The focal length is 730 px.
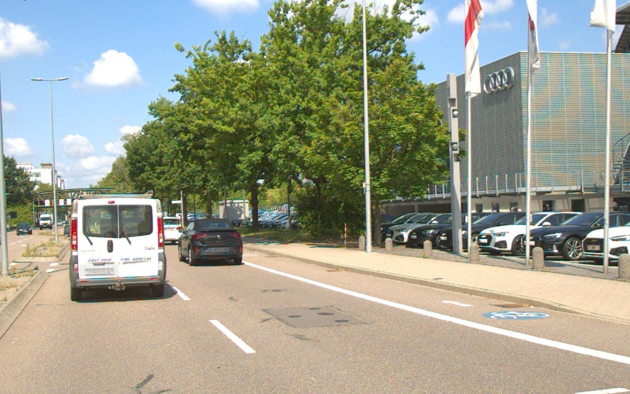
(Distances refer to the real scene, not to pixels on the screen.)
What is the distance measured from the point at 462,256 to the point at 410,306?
10.7 m

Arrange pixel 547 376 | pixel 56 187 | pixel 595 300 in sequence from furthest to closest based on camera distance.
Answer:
pixel 56 187
pixel 595 300
pixel 547 376

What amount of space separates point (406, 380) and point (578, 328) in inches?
149

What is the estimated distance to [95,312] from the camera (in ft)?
41.3

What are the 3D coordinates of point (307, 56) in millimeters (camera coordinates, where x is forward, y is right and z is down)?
(36940, -357, -6716)

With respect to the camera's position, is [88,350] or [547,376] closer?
[547,376]

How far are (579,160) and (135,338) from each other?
48187mm

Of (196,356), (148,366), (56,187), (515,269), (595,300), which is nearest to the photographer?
(148,366)

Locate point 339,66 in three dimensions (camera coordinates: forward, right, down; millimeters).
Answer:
(35153, 1140, -5953)

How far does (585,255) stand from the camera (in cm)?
1959

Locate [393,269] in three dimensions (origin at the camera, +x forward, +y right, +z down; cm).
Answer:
(1932, 207, 182)

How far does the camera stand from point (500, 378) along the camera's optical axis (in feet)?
22.8

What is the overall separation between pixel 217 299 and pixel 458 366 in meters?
7.75

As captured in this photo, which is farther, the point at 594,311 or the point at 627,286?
the point at 627,286

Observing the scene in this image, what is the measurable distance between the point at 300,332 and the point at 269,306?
10.5ft

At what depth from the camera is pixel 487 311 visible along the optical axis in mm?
11657

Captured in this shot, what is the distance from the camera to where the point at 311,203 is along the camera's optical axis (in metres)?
38.4

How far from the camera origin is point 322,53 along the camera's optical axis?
3501cm

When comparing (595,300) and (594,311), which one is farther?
(595,300)

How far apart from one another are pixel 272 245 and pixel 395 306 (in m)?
23.1

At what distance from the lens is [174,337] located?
972 cm

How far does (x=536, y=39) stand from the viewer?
18301mm

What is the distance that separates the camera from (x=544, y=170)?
5196 centimetres
